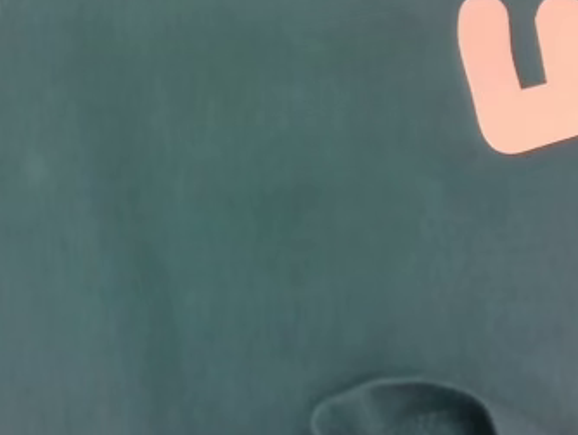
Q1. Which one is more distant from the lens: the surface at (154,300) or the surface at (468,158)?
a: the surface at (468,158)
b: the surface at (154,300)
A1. a

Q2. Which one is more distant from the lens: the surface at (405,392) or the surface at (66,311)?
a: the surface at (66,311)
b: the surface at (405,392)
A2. b

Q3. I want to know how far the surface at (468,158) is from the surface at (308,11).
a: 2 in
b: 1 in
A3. a

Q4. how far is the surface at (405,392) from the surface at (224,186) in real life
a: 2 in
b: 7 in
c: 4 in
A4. a

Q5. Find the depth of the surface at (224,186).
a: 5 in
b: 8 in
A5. b

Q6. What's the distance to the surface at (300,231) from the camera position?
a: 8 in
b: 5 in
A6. a

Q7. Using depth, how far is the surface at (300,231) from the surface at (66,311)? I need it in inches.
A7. 2 in

